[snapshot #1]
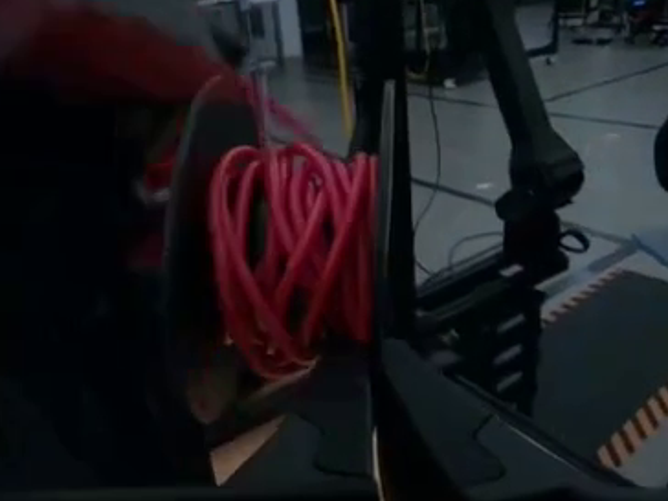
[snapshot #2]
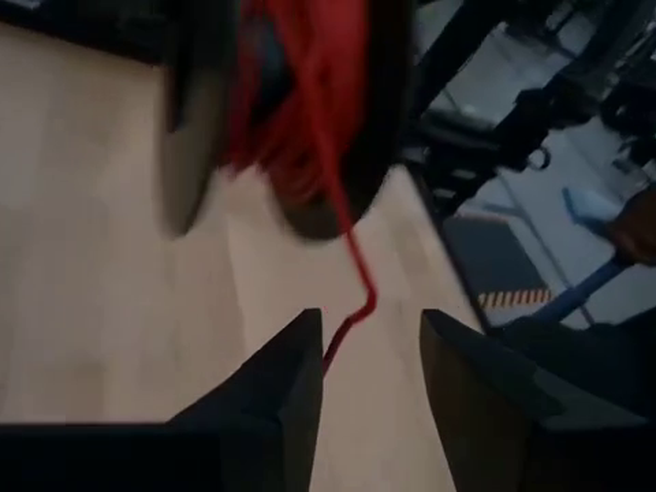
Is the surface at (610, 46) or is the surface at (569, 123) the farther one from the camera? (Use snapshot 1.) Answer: Probably the surface at (610, 46).
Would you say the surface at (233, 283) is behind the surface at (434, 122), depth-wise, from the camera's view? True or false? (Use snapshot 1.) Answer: False.
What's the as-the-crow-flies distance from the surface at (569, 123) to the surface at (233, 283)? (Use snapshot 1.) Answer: About 4.4 m apart.
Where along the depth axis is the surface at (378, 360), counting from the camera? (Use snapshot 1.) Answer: It's roughly 0.1 m from the lens.
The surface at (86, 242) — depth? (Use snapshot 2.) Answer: 0.3 m from the camera.
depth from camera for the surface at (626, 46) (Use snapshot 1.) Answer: Looks like 5.6 m.
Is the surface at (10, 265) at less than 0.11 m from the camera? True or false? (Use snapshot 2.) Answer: False.
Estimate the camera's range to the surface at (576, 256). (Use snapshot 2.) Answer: The depth is 2.5 m.
